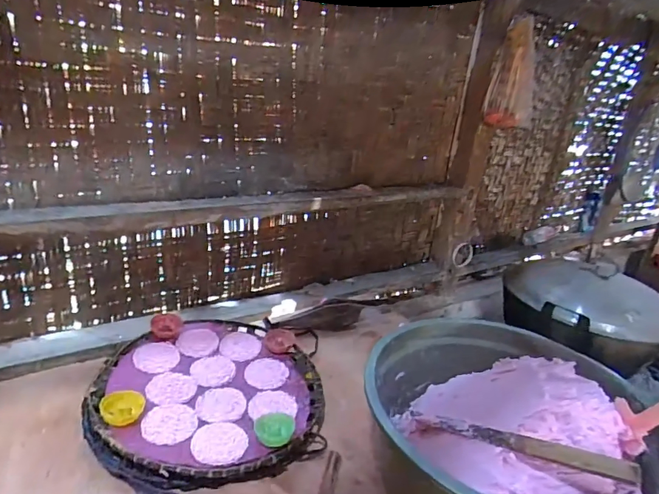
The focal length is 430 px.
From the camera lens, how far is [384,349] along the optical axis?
712 mm

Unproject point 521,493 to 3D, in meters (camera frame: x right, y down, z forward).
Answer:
(0.211, 0.270, 0.477)

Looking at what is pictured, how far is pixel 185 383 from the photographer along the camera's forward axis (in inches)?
29.31

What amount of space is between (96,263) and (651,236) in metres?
2.20

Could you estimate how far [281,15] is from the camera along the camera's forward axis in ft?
3.14

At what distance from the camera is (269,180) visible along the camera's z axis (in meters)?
1.08

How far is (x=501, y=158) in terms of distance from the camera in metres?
1.43

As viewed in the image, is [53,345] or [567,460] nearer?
[567,460]

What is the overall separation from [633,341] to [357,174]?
83.3 cm

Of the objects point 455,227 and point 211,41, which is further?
point 455,227

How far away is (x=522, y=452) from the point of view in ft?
1.74

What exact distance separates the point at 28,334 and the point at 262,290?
20.91 inches

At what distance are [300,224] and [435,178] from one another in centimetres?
46.7

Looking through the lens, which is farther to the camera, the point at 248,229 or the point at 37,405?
the point at 248,229

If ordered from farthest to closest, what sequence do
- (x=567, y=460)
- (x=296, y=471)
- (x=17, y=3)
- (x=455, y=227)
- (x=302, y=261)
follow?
(x=455, y=227) > (x=302, y=261) > (x=17, y=3) > (x=296, y=471) > (x=567, y=460)

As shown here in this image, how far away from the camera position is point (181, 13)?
870mm

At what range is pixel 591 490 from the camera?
49.9 cm

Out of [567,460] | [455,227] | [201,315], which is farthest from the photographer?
[455,227]

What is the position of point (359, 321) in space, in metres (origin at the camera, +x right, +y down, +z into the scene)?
(0.067, 0.167, 0.956)

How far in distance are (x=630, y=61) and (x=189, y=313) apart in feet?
5.67

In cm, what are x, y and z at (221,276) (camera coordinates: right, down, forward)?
(-27.4, 7.5, 108.3)

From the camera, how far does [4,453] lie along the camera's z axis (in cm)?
61.9

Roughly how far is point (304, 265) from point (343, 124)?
0.41 meters
